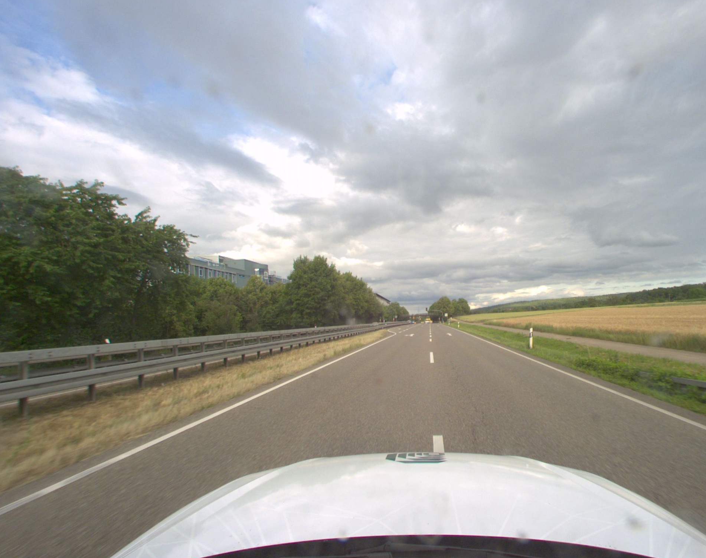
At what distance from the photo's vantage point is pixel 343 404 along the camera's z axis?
6408 mm

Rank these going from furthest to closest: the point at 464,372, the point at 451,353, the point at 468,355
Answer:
the point at 451,353
the point at 468,355
the point at 464,372

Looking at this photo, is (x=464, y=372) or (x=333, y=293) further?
(x=333, y=293)

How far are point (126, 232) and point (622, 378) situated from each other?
87.5ft

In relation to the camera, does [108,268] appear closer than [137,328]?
Yes

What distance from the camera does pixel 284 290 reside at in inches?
2958

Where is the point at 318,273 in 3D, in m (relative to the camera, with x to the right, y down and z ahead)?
(-5.10, -0.65, 60.64)

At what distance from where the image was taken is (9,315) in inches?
798

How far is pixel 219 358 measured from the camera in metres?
12.9

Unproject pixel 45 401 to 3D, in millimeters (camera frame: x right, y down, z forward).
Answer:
(-6399, 2628, 8582)

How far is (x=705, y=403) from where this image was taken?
4875 mm

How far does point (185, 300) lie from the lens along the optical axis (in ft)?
92.7

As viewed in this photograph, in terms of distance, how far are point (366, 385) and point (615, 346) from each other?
762 inches

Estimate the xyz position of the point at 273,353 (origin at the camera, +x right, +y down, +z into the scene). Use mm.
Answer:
(-3703, 3611, 17956)

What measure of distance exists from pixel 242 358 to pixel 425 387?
1077cm

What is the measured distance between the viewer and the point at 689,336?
642 inches

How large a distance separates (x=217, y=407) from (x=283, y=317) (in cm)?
5747

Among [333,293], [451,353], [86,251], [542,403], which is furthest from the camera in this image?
[333,293]

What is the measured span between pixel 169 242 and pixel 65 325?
858cm

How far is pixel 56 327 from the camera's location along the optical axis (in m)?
23.1

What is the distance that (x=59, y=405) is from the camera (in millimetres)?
8253

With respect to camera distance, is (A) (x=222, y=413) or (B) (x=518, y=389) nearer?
(A) (x=222, y=413)

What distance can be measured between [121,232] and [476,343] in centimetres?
2156
